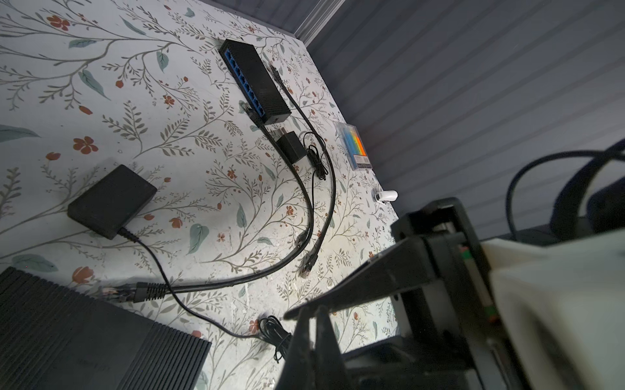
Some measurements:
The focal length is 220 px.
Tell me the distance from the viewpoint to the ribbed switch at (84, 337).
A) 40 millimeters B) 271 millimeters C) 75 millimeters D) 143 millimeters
D
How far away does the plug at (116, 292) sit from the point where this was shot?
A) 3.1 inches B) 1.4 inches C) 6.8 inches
C
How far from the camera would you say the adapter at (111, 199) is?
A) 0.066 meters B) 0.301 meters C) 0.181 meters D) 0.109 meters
C
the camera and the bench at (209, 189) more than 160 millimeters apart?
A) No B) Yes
B
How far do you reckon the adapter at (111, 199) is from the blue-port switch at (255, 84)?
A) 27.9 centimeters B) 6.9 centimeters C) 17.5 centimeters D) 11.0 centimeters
A
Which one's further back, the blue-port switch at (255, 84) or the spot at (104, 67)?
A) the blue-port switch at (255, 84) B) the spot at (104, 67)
A
